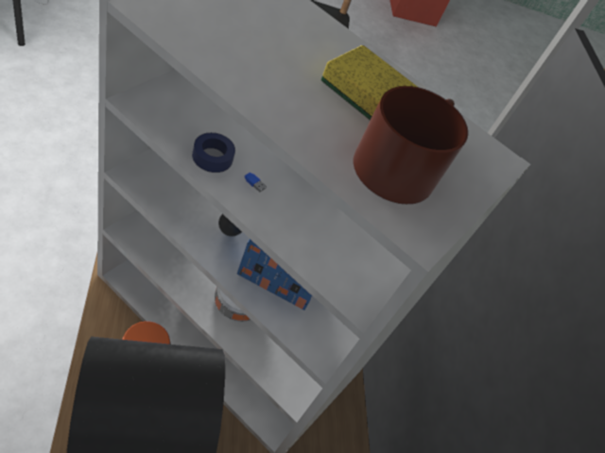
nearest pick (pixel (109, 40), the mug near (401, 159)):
the mug near (401, 159)
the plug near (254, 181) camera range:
756 mm
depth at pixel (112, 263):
1116 mm
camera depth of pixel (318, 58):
713 mm
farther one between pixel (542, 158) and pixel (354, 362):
pixel (542, 158)
